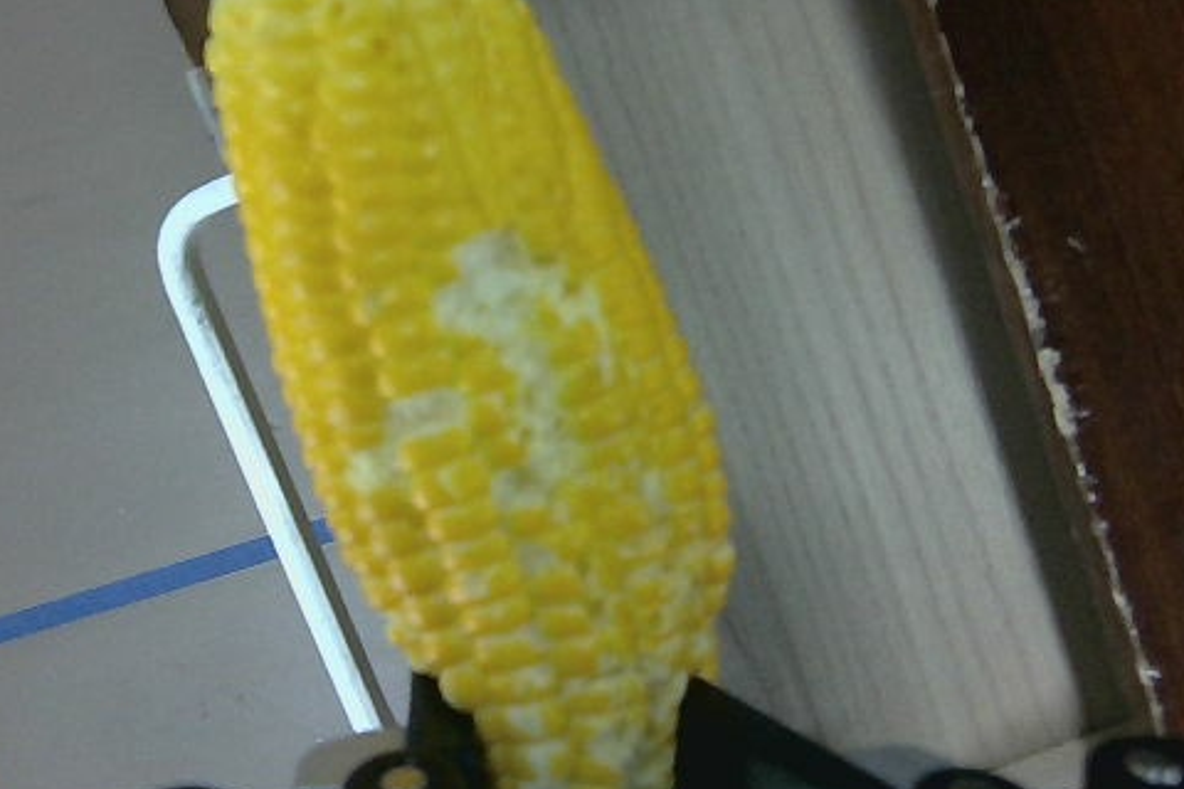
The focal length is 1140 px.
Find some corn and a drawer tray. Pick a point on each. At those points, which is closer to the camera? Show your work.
Corn: at (477, 467), depth ~ 12.1 cm
Drawer tray: at (847, 321), depth ~ 31.2 cm
Compare the depths: 12.1 < 31.2
Closer: corn
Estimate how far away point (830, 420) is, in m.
0.315
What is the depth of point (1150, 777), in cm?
10.5
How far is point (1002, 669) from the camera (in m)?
0.321
